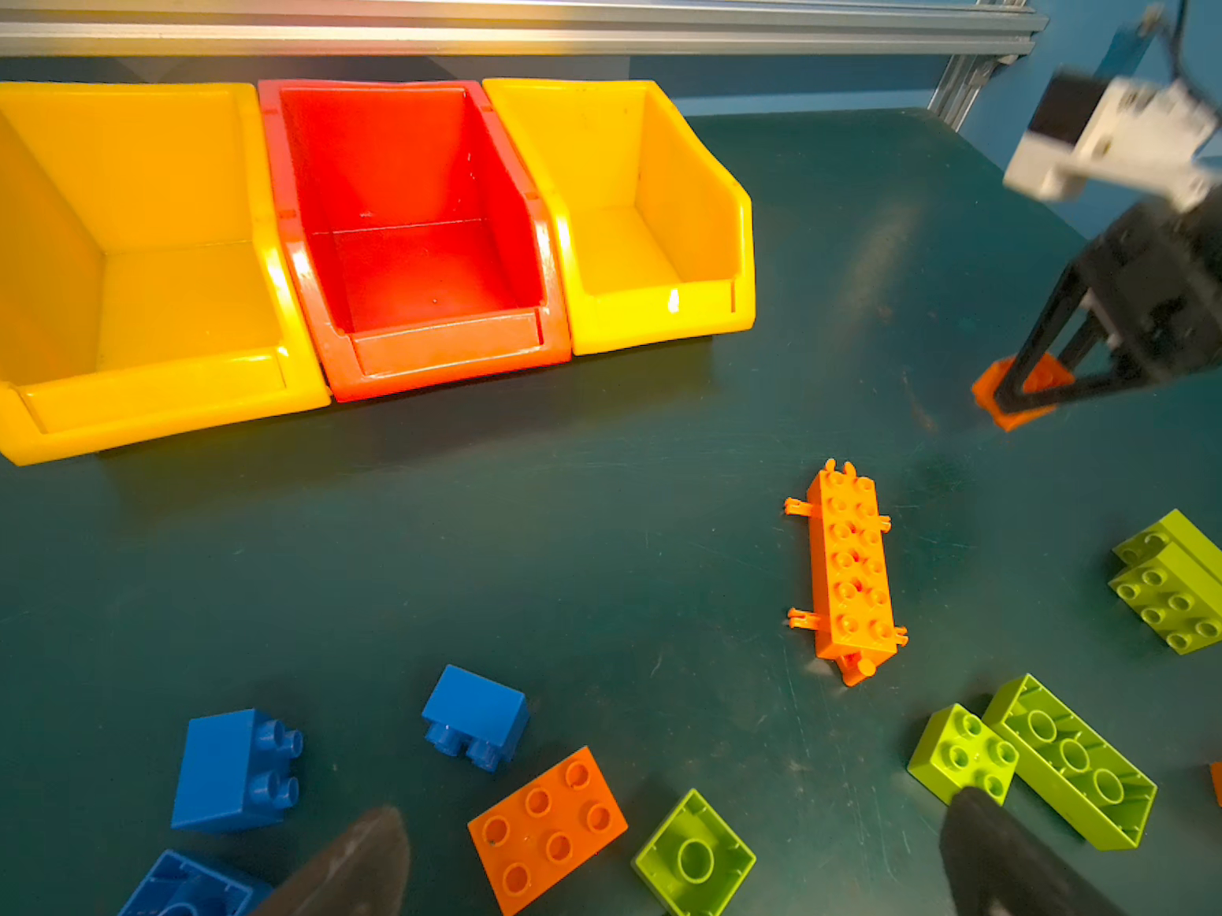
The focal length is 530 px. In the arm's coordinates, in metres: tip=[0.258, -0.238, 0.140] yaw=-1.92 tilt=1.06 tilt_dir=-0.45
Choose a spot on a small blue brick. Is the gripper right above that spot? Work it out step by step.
Small blue brick: pixel (477, 713)
Spot straight below the gripper: (605, 854)
Error right in the image ≈ -0.049 m
Error up in the image ≈ 0.040 m
Image right, in the arm's axes = (cos(yaw), sin(yaw)) = (cos(-1.92), sin(-1.92)) = (-0.342, -0.940)
Image up, in the arm's axes = (-sin(yaw), cos(yaw)) = (0.940, -0.342)
Move = error right × image right + error up × image up = -0.049 × (-0.342, -0.940) + 0.040 × (0.940, -0.342) = (0.054, 0.032) m
Target = tip + move = (0.258, -0.238) + (0.054, 0.032) = (0.312, -0.206) m
Distance to move = √(0.054² + 0.032²) = 0.063 m
Lined up (within 0.02 m)? 0.063 ≥ 0.02, so no
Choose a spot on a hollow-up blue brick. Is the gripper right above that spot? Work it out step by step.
Hollow-up blue brick: pixel (194, 897)
Spot straight below the gripper: (605, 854)
Error right in the image ≈ -0.126 m
Error up in the image ≈ -0.010 m
Image right, in the arm's axes = (cos(yaw), sin(yaw)) = (cos(-1.92), sin(-1.92)) = (-0.342, -0.940)
Image up, in the arm's axes = (-sin(yaw), cos(yaw)) = (0.940, -0.342)
Move = error right × image right + error up × image up = -0.126 × (-0.342, -0.940) + (-0.010) × (0.940, -0.342) = (0.034, 0.122) m
Target = tip + move = (0.258, -0.238) + (0.034, 0.122) = (0.292, -0.116) m
Distance to move = √(0.034² + 0.122²) = 0.127 m
Lined up (within 0.02 m)? 0.127 ≥ 0.02, so no
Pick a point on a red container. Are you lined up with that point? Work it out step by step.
Red container: pixel (409, 208)
Spot straight below the gripper: (605, 854)
Error right in the image ≈ -0.147 m
Error up in the image ≈ 0.343 m
Image right, in the arm's axes = (cos(yaw), sin(yaw)) = (cos(-1.92), sin(-1.92)) = (-0.342, -0.940)
Image up, in the arm's axes = (-sin(yaw), cos(yaw)) = (0.940, -0.342)
Move = error right × image right + error up × image up = -0.147 × (-0.342, -0.940) + 0.343 × (0.940, -0.342) = (0.373, 0.021) m
Target = tip + move = (0.258, -0.238) + (0.373, 0.021) = (0.631, -0.217) m
Distance to move = √(0.373² + 0.021²) = 0.374 m
Lined up (within 0.02 m)? 0.374 ≥ 0.02, so no
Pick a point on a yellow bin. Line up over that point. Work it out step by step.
Yellow bin: pixel (109, 313)
Spot straight below the gripper: (605, 854)
Error right in the image ≈ -0.278 m
Error up in the image ≈ 0.236 m
Image right, in the arm's axes = (cos(yaw), sin(yaw)) = (cos(-1.92), sin(-1.92)) = (-0.342, -0.940)
Image up, in the arm's axes = (-sin(yaw), cos(yaw)) = (0.940, -0.342)
Move = error right × image right + error up × image up = -0.278 × (-0.342, -0.940) + 0.236 × (0.940, -0.342) = (0.317, 0.181) m
Target = tip + move = (0.258, -0.238) + (0.317, 0.181) = (0.575, -0.057) m
Distance to move = √(0.317² + 0.181²) = 0.365 m
Lined up before moving (within 0.02 m)? 0.365 ≥ 0.02, so no
